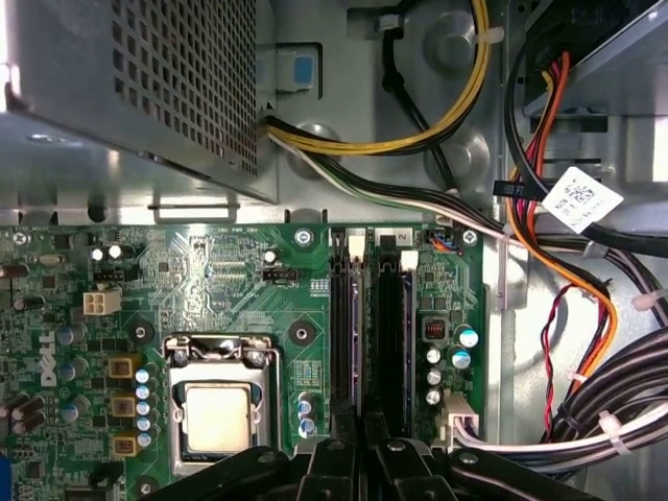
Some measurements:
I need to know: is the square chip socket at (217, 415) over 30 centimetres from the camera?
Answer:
nope
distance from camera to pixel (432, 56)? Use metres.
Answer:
0.187 metres, roughly.
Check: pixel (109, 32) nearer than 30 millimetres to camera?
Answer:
nope
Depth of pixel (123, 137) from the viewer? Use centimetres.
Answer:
It's 6.4 centimetres away.
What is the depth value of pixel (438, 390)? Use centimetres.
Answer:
It's 17.6 centimetres away.
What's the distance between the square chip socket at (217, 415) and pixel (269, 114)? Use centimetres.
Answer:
They're about 13.4 centimetres apart.
